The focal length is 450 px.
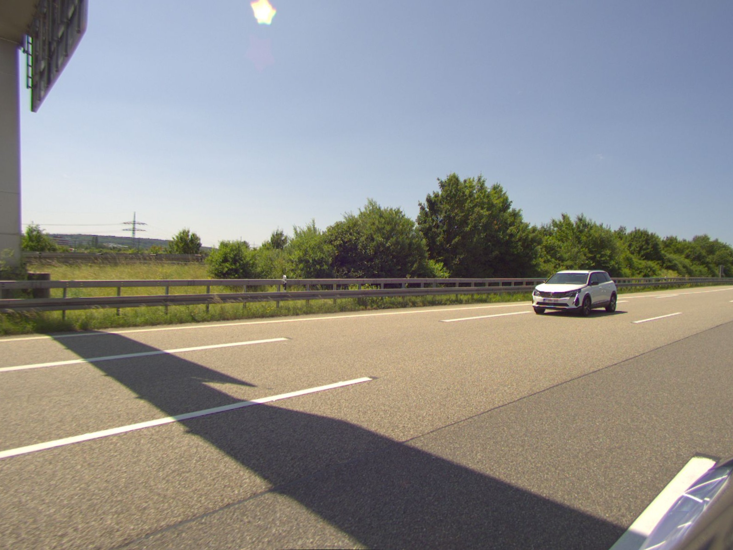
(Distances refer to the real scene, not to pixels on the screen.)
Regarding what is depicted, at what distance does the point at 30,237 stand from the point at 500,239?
33.7 meters

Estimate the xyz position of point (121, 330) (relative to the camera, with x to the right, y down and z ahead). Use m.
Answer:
(-6.07, 1.33, 10.86)

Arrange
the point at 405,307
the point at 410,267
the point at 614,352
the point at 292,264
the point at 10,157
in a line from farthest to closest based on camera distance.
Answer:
the point at 410,267
the point at 292,264
the point at 405,307
the point at 10,157
the point at 614,352

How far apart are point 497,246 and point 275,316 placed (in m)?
20.2

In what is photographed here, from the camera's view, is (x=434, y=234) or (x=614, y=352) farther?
(x=434, y=234)

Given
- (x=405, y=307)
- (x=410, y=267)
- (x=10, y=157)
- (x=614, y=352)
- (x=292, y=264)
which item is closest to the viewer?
(x=614, y=352)

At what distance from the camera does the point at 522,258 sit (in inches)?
1244

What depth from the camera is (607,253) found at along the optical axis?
44946 millimetres

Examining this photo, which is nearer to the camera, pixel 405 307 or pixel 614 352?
pixel 614 352

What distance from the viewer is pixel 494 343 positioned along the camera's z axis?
9801 millimetres

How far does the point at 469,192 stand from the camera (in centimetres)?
2991

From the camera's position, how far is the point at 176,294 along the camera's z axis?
1460cm

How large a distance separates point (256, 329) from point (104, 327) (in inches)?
154

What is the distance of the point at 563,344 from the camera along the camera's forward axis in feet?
32.2

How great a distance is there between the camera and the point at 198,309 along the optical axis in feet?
46.6

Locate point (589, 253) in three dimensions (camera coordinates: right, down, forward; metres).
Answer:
(20.89, -1.93, 44.49)

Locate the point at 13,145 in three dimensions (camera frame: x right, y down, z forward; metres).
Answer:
(-9.72, -3.44, 11.82)

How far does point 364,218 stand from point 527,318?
11.1 metres

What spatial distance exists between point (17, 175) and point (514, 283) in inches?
936

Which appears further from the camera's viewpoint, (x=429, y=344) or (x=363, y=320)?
(x=363, y=320)

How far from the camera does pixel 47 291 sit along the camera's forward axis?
1240 centimetres

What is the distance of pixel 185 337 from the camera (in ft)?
32.9

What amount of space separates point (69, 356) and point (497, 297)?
813 inches
